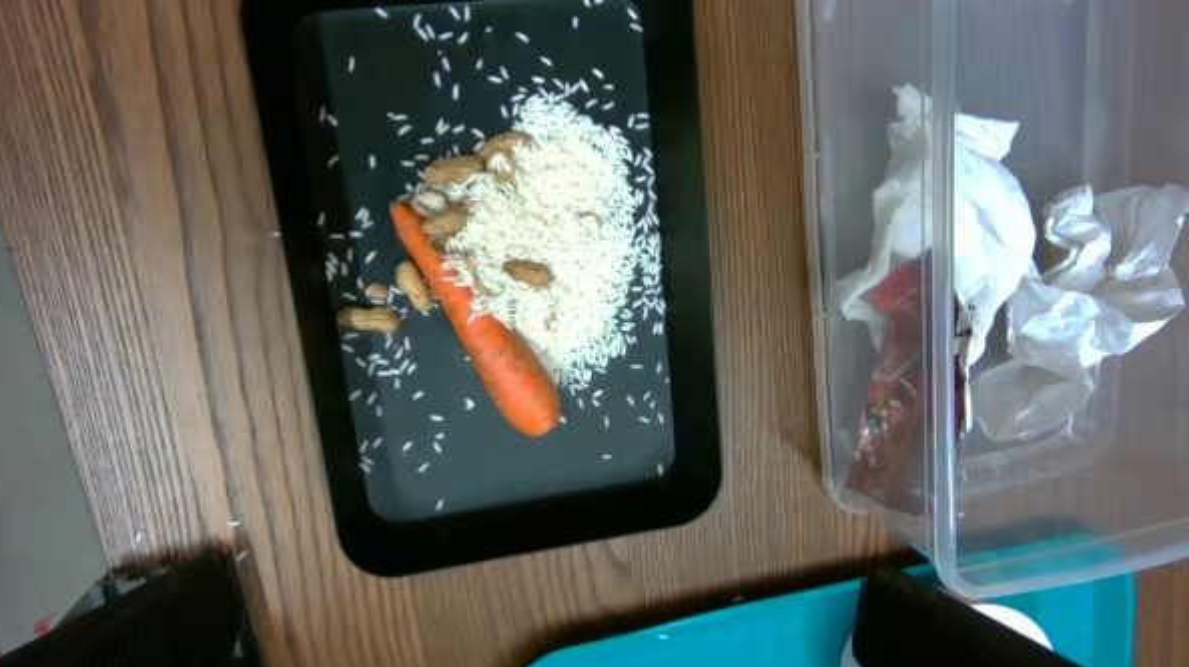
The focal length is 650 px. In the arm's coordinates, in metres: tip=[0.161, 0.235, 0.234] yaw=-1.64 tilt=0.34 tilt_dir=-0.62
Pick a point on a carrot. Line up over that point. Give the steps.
Carrot: pixel (518, 383)
Where the gripper would land: (461, 353)
Error right in the image ≈ 0.026 m
Error up in the image ≈ -0.012 m
Image right, in the arm's axes = (cos(yaw), sin(yaw)) = (cos(-1.64), sin(-1.64)) = (-0.069, -0.998)
Image up, in the arm's axes = (-sin(yaw), cos(yaw)) = (0.998, -0.069)
Move = error right × image right + error up × image up = 0.026 × (-0.069, -0.998) + (-0.012) × (0.998, -0.069) = (-0.014, -0.025) m
Goal = tip + move = (0.161, 0.235) + (-0.014, -0.025) = (0.147, 0.210) m
Length of the move = √((-0.014)² + (-0.025)²) = 0.029 m
Lined up to begin with (within 0.02 m)? 0.029 ≥ 0.02, so no
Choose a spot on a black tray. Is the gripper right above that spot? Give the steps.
Black tray: pixel (620, 473)
Where the gripper would land: (461, 353)
Error right in the image ≈ 0.085 m
Error up in the image ≈ -0.068 m
Image right, in the arm's axes = (cos(yaw), sin(yaw)) = (cos(-1.64), sin(-1.64)) = (-0.069, -0.998)
Image up, in the arm's axes = (-sin(yaw), cos(yaw)) = (0.998, -0.069)
Move = error right × image right + error up × image up = 0.085 × (-0.069, -0.998) + (-0.068) × (0.998, -0.069) = (-0.074, -0.080) m
Goal = tip + move = (0.161, 0.235) + (-0.074, -0.080) = (0.087, 0.155) m
Length of the move = √((-0.074)² + (-0.080)²) = 0.109 m
Lined up (within 0.02 m)? 0.109 ≥ 0.02, so no
